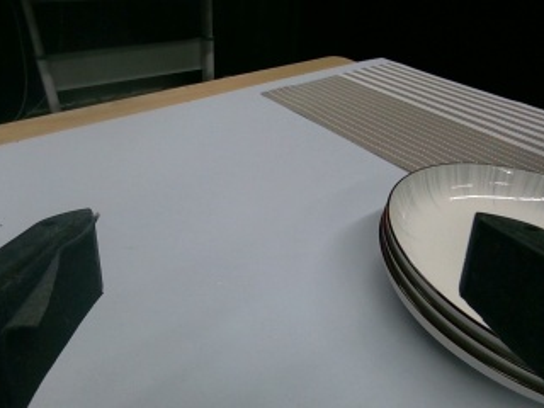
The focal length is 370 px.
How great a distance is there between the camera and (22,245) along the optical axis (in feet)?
0.206

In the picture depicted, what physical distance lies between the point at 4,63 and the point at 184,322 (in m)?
1.610

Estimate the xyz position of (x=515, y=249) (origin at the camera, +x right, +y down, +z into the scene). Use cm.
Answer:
(5.0, 0.9, 8.0)

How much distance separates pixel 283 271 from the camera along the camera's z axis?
25.6 cm

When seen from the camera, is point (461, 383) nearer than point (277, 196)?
Yes

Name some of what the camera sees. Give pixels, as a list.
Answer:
- plates (478, 204)

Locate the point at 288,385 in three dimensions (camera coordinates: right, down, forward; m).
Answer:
(0.008, 0.095, 0.193)

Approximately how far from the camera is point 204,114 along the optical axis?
0.440 meters

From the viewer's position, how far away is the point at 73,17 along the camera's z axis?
139.0 centimetres

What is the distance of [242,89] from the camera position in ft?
1.686

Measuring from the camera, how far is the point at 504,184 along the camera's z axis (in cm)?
30.1

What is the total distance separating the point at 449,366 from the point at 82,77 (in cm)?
170.0

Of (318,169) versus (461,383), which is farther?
(318,169)

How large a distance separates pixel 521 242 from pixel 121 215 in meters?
0.268

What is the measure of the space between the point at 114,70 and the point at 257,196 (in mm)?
1539

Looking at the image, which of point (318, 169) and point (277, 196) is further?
point (318, 169)

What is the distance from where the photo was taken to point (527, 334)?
0.079 metres

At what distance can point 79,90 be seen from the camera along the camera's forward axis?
153.2 centimetres
